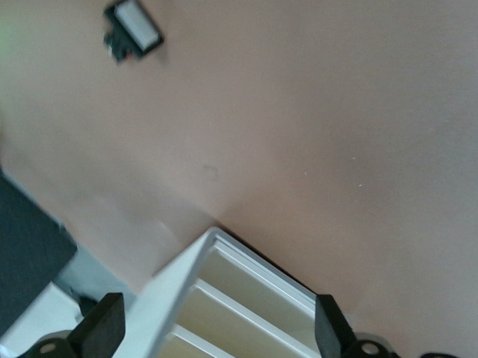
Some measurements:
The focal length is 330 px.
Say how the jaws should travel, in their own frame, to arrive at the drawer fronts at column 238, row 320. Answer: Right by 0.3 inches, down by 5.9 inches and forward by 11.2 inches.
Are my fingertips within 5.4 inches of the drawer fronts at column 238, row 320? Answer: No.
